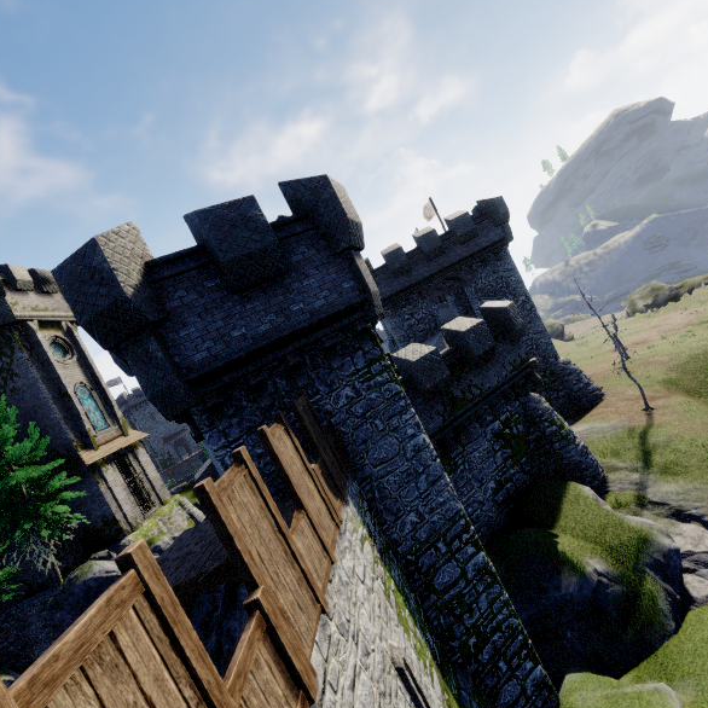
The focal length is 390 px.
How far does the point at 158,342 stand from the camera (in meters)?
7.76

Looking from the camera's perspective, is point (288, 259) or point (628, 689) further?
point (628, 689)

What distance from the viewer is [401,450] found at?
10197mm

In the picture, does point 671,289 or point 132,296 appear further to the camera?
point 671,289

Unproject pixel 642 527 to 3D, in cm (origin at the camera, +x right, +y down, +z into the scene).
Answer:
(1056, 633, 1403)

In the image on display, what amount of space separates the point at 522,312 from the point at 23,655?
3859 cm

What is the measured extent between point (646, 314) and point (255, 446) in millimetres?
72516

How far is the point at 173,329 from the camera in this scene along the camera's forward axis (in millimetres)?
7990

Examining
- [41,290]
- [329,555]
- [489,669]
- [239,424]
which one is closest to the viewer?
[329,555]

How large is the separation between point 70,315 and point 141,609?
35.9 metres

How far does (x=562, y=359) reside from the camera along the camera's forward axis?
2732 centimetres

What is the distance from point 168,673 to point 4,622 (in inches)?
1288

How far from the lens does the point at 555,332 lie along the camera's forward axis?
73.4 m

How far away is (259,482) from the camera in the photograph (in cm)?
455

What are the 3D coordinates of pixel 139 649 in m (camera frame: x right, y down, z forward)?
(-1.25, 1.73, 2.29)

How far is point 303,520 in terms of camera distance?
5355 mm

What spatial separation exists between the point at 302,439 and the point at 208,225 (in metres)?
5.16

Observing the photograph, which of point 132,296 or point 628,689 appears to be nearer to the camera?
point 132,296

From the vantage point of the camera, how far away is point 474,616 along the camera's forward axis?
10.3 m

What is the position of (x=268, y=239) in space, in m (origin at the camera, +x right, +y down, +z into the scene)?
(-1.88, -2.53, 8.56)

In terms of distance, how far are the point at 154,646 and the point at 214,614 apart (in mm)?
8353

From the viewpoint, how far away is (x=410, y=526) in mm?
9953

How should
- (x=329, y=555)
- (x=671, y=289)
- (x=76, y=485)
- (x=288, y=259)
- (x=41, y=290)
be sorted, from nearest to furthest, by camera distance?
1. (x=329, y=555)
2. (x=288, y=259)
3. (x=76, y=485)
4. (x=41, y=290)
5. (x=671, y=289)
